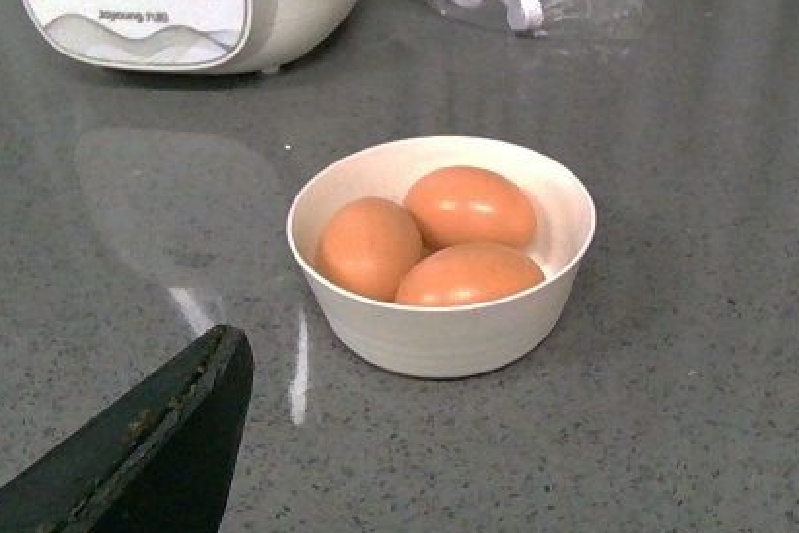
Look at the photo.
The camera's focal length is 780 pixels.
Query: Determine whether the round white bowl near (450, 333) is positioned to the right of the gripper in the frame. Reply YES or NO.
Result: NO
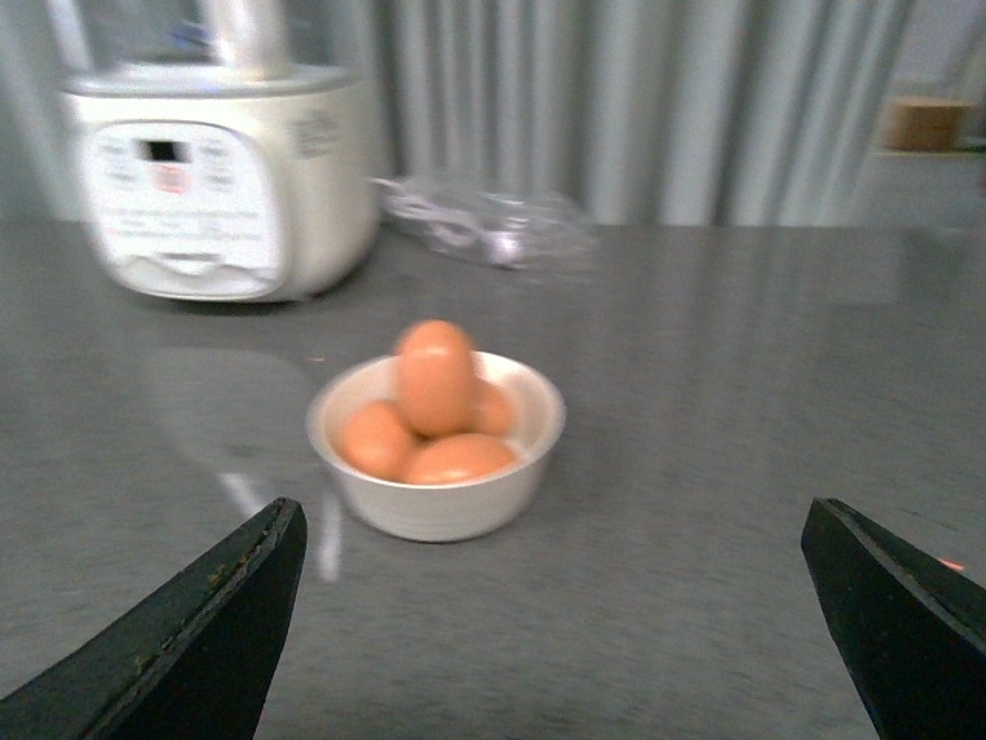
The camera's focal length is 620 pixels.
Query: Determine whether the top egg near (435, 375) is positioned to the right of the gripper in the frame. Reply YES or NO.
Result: NO
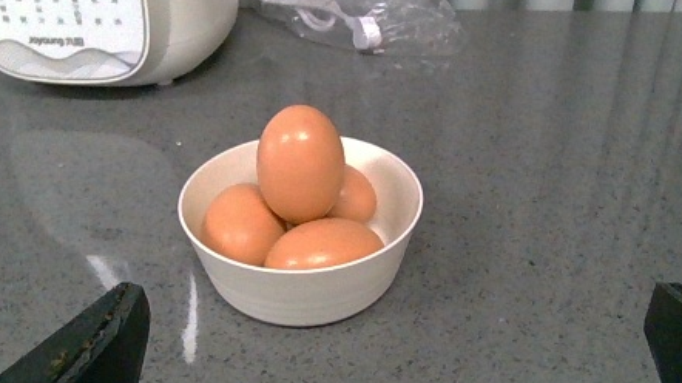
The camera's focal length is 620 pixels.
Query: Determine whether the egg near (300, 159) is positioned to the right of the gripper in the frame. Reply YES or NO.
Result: NO
